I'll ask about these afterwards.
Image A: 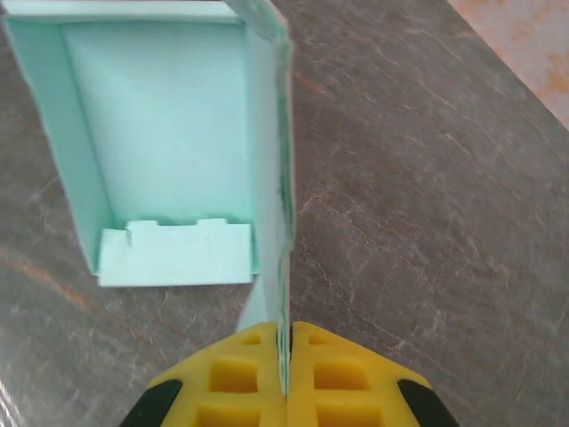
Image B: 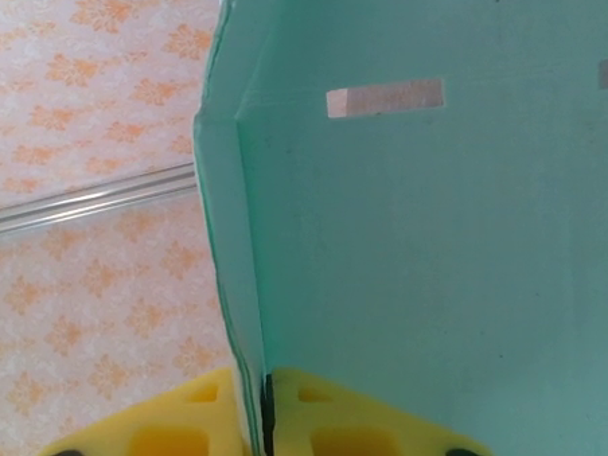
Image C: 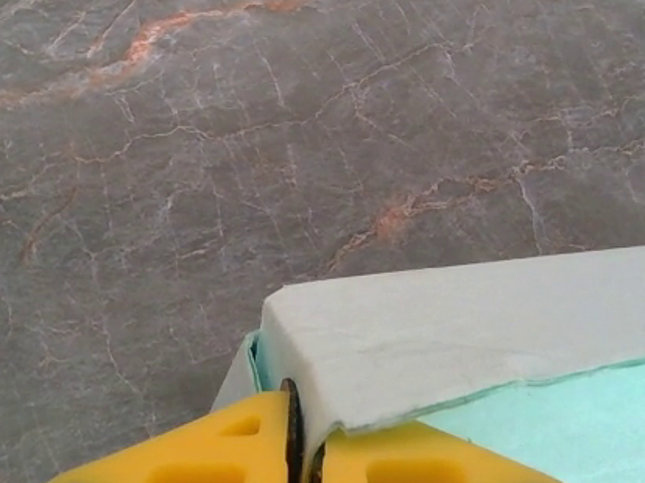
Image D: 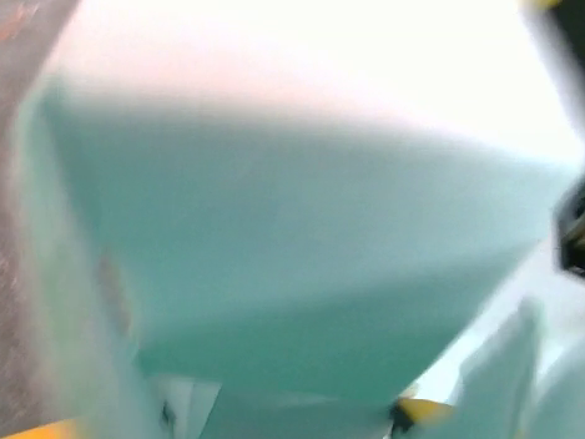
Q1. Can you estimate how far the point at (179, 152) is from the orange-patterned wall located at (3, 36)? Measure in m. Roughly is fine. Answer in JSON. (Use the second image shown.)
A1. {"result_m": 0.32}

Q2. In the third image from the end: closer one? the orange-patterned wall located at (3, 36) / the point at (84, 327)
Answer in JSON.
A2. {"result": "orange-patterned wall located at (3, 36)"}

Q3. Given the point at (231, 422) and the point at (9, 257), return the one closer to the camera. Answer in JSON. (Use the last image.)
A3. {"result": "point at (231, 422)"}

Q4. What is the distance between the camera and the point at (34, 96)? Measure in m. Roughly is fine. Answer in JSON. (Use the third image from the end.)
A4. {"result_m": 0.53}

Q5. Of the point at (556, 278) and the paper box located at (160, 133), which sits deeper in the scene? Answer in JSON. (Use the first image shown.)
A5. {"result": "point at (556, 278)"}

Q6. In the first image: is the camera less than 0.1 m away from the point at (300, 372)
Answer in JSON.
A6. {"result": true}

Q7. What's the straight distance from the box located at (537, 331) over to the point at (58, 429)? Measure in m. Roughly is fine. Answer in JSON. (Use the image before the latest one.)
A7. {"result_m": 0.14}

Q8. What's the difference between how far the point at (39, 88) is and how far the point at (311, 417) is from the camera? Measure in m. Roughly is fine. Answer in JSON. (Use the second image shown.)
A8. {"result_m": 0.45}

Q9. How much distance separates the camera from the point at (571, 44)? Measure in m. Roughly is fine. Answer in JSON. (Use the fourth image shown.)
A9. {"result_m": 0.07}

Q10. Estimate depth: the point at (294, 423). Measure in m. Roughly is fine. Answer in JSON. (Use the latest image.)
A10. {"result_m": 0.09}

